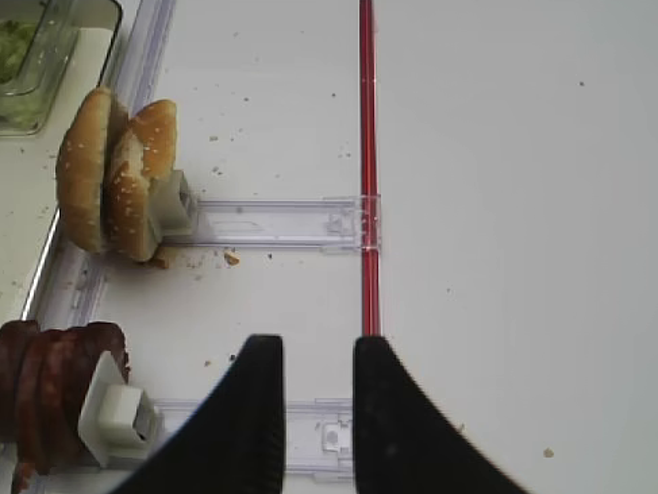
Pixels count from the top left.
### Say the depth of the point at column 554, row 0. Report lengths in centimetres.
49.8 cm.

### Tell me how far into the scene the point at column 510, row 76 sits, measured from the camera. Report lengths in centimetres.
45.7 cm.

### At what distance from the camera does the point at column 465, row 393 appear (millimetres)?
334 mm.

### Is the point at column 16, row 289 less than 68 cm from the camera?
Yes.

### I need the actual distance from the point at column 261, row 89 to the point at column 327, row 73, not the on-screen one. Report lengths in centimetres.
4.9 cm.

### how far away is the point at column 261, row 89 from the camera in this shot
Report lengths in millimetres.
454 mm.

